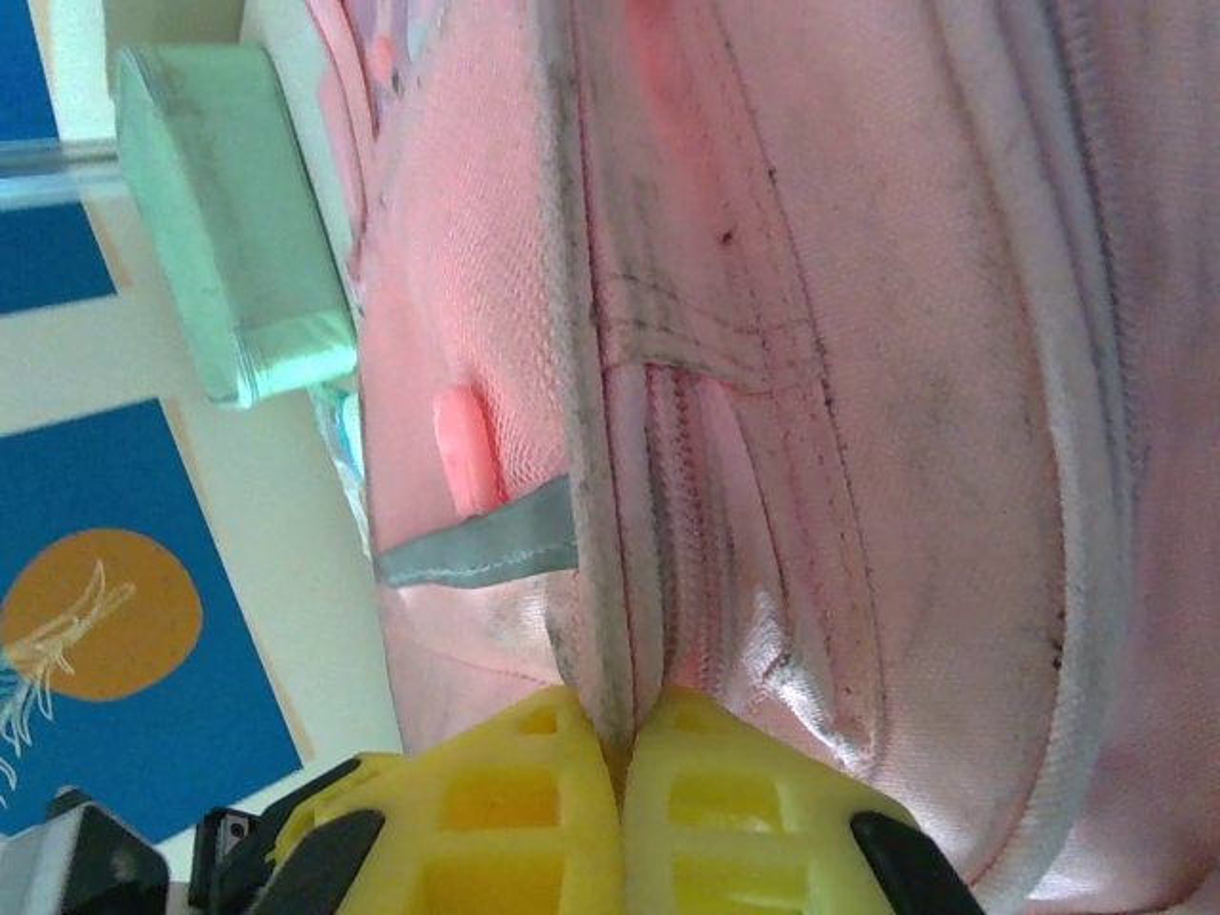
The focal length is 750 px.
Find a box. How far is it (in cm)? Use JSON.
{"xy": [231, 229], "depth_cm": 53.0}
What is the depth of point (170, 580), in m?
0.744
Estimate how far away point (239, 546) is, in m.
0.779
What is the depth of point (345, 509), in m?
0.838
